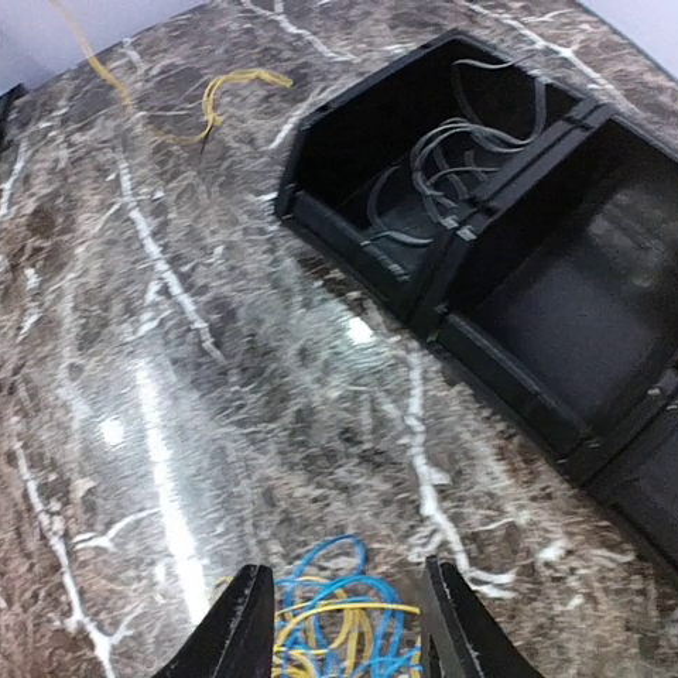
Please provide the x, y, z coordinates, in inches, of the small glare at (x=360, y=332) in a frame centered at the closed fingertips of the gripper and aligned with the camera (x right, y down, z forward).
(0.3, -2.2, 7.6)

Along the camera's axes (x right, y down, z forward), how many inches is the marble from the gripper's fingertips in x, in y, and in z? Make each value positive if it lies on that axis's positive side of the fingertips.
(-3.6, -0.5, 7.5)

